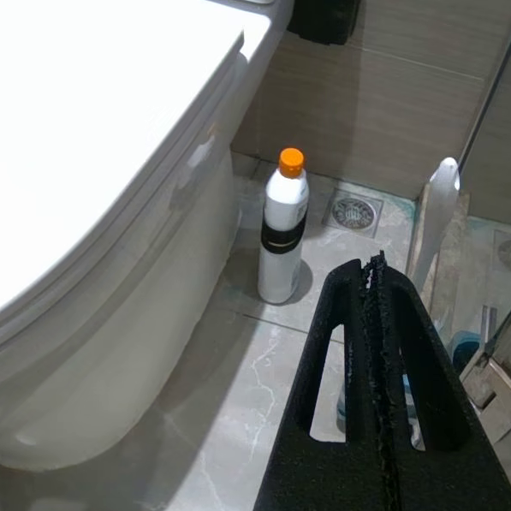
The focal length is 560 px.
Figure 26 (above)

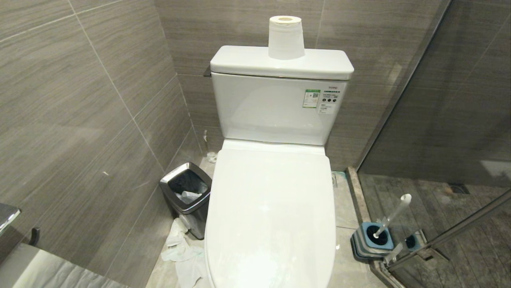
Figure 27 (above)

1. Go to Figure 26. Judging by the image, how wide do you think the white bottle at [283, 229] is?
My estimate is 58 mm.
